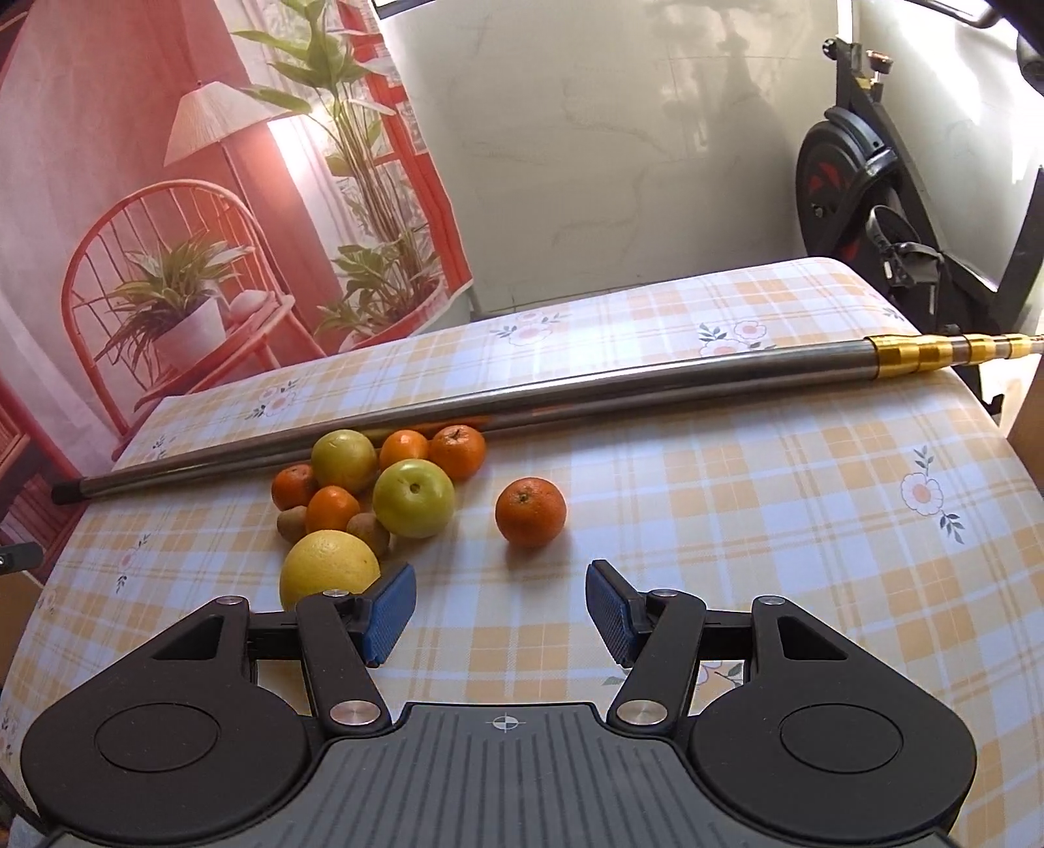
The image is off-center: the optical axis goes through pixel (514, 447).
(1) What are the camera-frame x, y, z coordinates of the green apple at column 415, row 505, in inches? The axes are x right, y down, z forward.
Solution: -1.8, 1.1, 10.5
